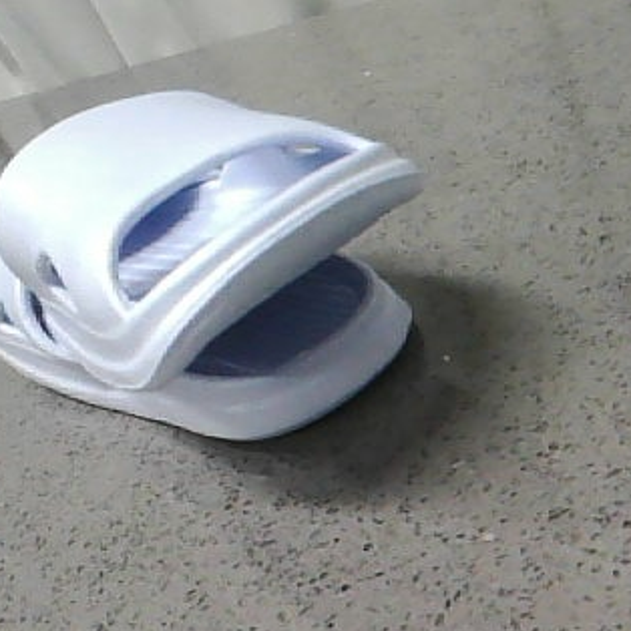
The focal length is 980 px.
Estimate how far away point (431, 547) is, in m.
0.252
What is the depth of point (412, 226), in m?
0.391
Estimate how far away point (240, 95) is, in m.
0.616
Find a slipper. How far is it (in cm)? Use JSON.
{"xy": [159, 276], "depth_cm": 23.3}
